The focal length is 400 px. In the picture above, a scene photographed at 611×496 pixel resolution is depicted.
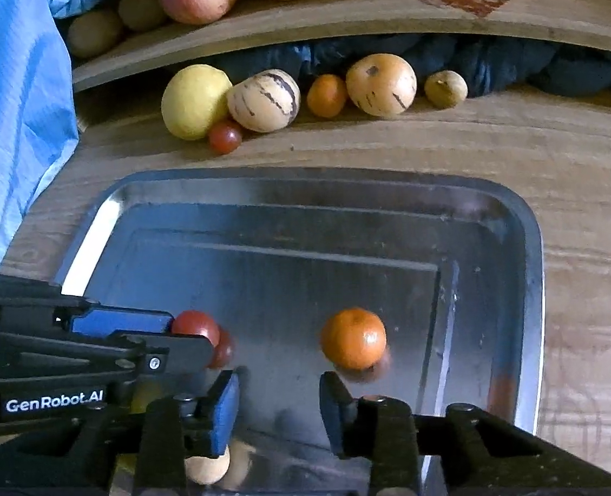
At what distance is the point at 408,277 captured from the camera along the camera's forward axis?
0.21 m

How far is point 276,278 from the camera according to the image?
0.23 meters

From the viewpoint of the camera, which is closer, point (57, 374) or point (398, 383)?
point (57, 374)

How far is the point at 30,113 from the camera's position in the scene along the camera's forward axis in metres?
0.31

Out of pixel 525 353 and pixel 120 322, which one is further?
pixel 120 322

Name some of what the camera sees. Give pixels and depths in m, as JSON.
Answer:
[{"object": "small orange mandarin", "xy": [354, 338], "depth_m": 0.172}]

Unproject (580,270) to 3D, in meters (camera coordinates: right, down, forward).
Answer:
(0.148, 0.008, 0.181)

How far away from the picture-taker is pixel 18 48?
261 mm

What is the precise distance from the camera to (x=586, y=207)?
19.7cm

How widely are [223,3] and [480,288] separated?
27.3 centimetres

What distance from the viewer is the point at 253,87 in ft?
0.85

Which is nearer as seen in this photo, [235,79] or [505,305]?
[505,305]

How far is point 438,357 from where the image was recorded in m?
0.18

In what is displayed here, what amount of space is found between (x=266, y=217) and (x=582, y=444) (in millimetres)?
218

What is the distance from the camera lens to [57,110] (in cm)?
32.7

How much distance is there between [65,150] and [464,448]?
429 millimetres

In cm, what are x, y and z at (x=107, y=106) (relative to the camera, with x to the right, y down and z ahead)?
(-22.2, -16.7, 40.3)
